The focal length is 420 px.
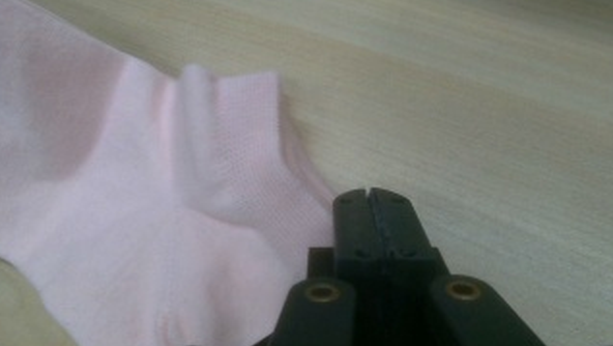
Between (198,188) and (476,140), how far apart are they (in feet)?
0.276

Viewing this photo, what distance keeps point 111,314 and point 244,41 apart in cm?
10.2

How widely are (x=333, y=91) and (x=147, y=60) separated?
7.7 cm

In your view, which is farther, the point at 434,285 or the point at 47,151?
the point at 47,151

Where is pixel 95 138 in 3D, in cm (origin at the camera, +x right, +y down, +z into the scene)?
(-7.2, -1.2, 14.9)

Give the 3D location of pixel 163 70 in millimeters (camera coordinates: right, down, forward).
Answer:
(-53, -38, 163)

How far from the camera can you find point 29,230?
0.473 feet

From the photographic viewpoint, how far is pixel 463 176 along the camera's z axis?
4.63 inches

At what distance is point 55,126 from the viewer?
14.6 cm

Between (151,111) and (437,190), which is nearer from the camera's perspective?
(437,190)

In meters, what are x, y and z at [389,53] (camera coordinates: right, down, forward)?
(0.028, -0.040, 0.140)

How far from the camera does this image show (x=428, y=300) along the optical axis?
0.222ft

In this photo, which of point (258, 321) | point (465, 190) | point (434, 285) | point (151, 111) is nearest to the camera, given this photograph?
point (434, 285)

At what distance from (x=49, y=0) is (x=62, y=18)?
0.61 inches

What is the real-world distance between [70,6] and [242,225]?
0.479ft

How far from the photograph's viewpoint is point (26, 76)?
0.141 metres

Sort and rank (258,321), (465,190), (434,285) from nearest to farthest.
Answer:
(434,285) < (258,321) < (465,190)

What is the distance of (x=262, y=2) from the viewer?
0.536 feet

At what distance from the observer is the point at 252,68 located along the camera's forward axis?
0.152 metres

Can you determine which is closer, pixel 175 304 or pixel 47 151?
pixel 175 304

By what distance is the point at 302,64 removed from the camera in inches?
5.80

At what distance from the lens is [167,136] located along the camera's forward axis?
141 mm

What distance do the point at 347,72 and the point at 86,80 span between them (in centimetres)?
8.8
